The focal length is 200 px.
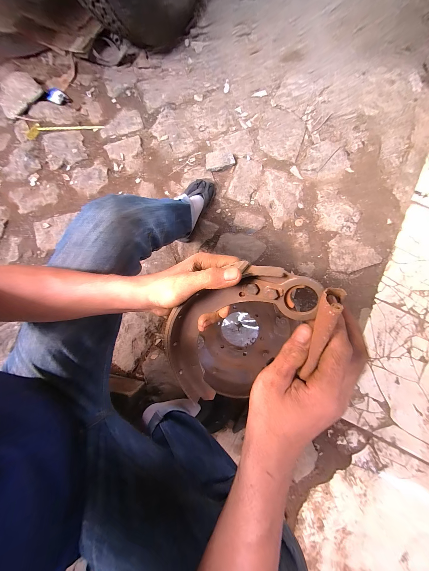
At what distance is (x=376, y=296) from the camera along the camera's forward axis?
0.67 meters

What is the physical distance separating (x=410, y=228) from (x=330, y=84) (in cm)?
67.1

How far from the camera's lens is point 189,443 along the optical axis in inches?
15.79

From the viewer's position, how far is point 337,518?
0.57 metres

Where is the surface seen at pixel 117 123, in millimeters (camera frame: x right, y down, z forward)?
(-386, -647, 789)

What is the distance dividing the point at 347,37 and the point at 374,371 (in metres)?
1.40

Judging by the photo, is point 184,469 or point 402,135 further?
point 402,135

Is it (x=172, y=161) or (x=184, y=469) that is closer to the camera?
(x=184, y=469)

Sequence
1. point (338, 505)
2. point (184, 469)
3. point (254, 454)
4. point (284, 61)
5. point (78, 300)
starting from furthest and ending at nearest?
1. point (284, 61)
2. point (338, 505)
3. point (184, 469)
4. point (78, 300)
5. point (254, 454)

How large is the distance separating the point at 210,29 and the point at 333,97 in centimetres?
62.7

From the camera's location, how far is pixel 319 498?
579 millimetres

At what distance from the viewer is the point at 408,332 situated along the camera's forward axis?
650 millimetres

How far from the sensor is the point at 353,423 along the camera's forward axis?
610 mm

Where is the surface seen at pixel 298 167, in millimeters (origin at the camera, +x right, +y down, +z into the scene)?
(324, -452, 760)

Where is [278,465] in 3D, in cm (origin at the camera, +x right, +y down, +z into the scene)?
(5.5, 15.4, 16.9)

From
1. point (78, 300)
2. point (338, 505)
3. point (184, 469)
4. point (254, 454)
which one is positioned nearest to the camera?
point (254, 454)

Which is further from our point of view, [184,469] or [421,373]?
[421,373]

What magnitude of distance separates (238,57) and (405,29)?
0.77 meters

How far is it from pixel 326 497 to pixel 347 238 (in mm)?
801

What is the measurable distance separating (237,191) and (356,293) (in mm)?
546

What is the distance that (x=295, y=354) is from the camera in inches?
6.59

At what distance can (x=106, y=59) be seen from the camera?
82.6 cm

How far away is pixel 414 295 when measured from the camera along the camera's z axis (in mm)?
671
